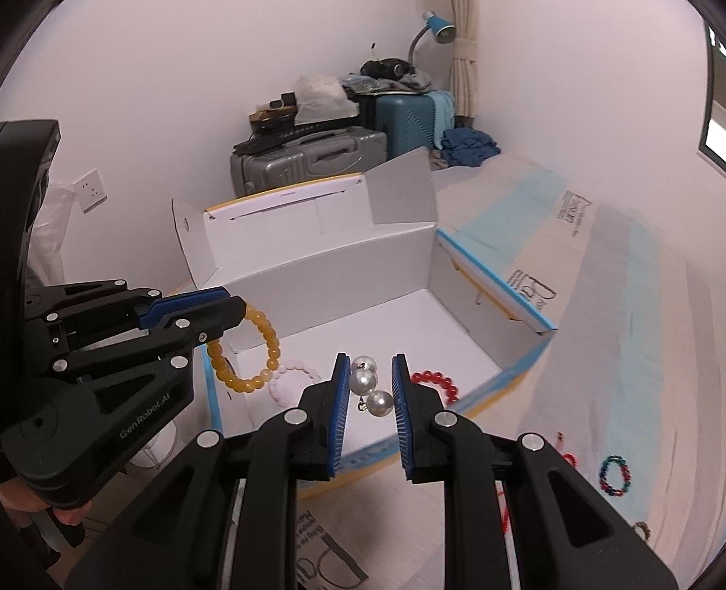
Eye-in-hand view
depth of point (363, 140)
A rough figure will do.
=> The depth is 75 cm.
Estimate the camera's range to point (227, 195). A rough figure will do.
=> 81 cm or so.
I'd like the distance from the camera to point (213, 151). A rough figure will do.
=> The camera is 70 cm from point (213, 151).
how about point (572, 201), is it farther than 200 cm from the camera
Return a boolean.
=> False
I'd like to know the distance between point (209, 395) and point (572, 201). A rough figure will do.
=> Just about 106 cm.
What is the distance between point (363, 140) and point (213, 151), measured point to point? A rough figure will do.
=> Straight line: 45 cm.
